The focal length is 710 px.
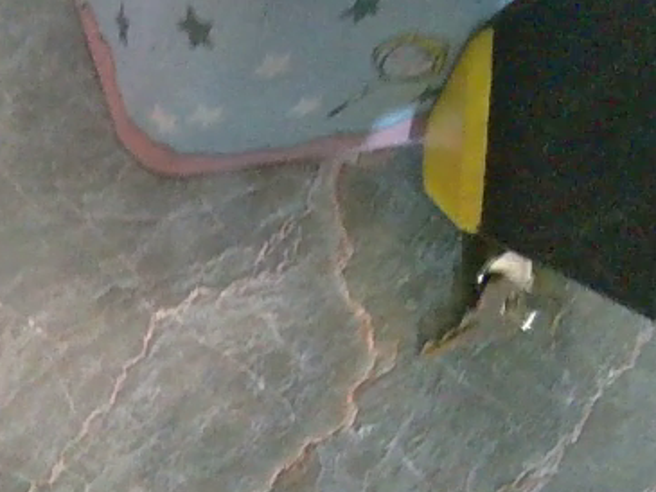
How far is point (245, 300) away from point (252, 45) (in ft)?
0.172

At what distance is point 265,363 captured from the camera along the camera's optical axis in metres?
0.136

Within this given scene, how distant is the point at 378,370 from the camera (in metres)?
0.147

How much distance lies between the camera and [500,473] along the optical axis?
0.495 ft

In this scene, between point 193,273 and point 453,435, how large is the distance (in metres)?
0.064

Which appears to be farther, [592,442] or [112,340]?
[592,442]

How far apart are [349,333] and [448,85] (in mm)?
52

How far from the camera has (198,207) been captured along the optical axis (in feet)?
0.470

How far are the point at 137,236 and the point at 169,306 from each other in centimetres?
1.5

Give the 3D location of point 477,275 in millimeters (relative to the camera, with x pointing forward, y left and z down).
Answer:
(169, -34, 7)

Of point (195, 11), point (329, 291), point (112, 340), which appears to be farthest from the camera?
point (329, 291)

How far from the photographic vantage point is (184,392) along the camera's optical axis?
0.416 ft

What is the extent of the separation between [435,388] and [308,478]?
36 millimetres

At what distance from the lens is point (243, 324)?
13.7cm

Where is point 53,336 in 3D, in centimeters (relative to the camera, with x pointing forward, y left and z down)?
(12.0, 4.9, 1.6)

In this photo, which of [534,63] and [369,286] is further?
[369,286]

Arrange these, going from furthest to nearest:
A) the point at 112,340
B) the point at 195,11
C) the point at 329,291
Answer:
the point at 329,291
the point at 112,340
the point at 195,11

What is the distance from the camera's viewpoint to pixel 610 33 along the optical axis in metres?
0.102

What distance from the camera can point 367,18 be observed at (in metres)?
0.111

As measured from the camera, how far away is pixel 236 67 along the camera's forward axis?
111 millimetres

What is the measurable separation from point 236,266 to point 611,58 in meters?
0.075

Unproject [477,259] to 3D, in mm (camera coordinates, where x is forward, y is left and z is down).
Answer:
(171, -34, 3)

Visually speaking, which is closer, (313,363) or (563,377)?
(313,363)
